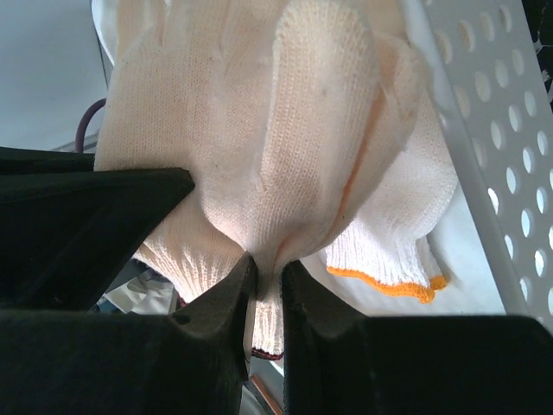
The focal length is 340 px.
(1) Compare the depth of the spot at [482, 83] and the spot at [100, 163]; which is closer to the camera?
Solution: the spot at [482, 83]
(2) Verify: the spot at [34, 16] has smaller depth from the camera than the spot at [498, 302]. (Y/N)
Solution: N
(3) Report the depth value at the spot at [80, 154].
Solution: 14.3 cm
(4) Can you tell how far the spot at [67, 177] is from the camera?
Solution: 12.4 cm
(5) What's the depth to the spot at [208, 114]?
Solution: 14.0 cm
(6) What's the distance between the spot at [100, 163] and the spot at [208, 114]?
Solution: 4.9 cm
